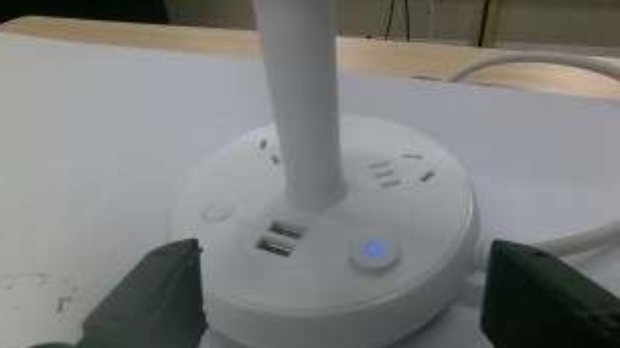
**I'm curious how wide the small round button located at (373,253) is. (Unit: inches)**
0.6

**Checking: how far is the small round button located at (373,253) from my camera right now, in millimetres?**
138

